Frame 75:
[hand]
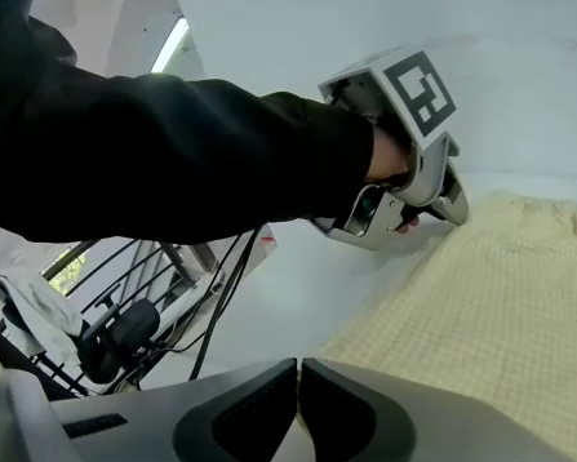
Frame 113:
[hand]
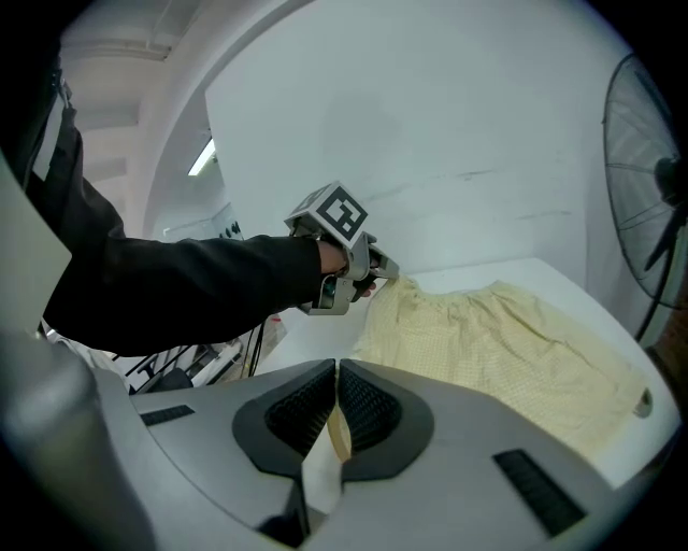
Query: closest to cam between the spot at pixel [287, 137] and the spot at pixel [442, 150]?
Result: The spot at pixel [442, 150].
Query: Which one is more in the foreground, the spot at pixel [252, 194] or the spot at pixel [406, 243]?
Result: The spot at pixel [406, 243].
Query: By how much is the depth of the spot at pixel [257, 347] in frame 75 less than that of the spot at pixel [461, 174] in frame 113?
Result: 0.188 meters.
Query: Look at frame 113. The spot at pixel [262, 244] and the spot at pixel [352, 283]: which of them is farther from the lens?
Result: The spot at pixel [352, 283].
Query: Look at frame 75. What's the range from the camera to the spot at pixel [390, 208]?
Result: 0.155 meters.
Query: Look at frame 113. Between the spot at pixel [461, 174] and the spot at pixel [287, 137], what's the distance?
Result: 0.623 meters.
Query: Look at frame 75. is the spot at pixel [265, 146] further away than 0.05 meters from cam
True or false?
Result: True.
